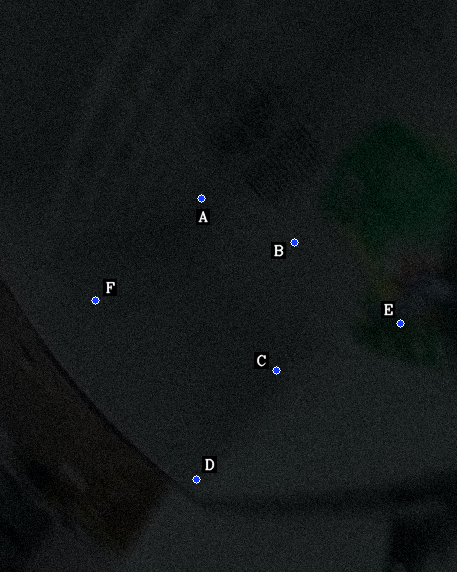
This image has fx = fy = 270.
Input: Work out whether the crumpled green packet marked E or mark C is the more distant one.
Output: mark C
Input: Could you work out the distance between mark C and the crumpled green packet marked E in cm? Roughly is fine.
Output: approximately 23 centimetres
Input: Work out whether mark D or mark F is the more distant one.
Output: mark F
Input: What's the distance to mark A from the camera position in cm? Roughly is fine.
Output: approximately 32 centimetres
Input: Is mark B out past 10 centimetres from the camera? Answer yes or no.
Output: yes
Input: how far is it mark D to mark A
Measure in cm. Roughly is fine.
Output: approximately 29 centimetres
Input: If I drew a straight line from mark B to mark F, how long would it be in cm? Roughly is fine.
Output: approximately 21 centimetres
